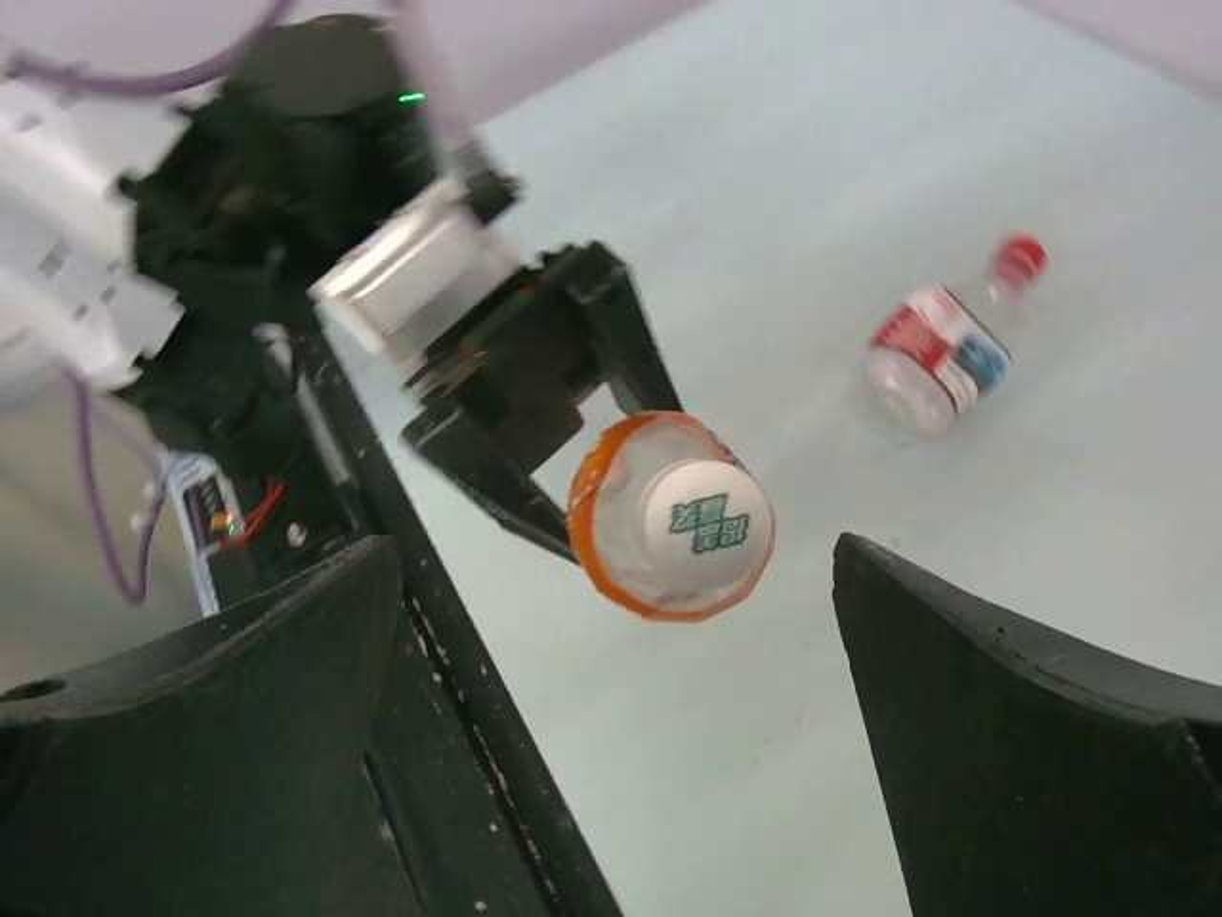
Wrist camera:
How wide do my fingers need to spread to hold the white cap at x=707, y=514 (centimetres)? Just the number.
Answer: 3.2
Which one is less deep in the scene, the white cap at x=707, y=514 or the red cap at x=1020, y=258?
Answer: white cap
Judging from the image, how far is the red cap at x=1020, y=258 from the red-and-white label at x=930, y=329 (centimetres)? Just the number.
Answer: 9.3
